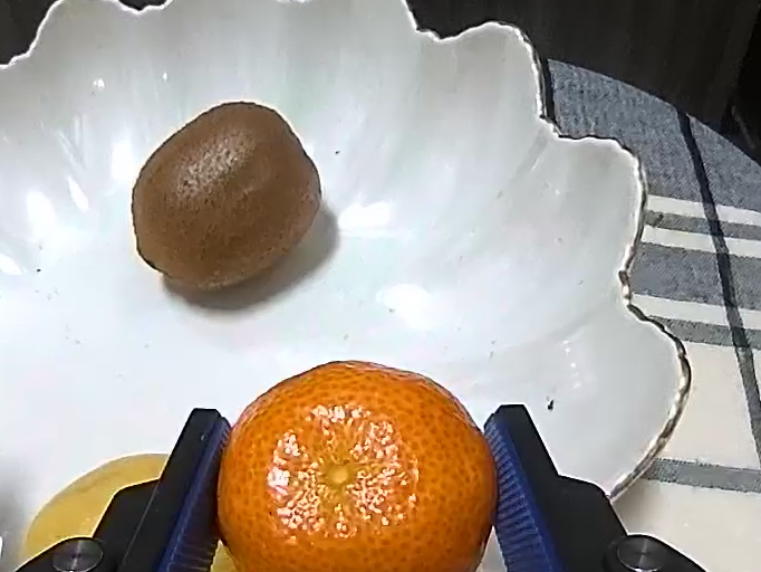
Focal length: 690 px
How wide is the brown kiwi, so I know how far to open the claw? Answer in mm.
64 millimetres wide.
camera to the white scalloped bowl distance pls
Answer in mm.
Close to 224 millimetres.
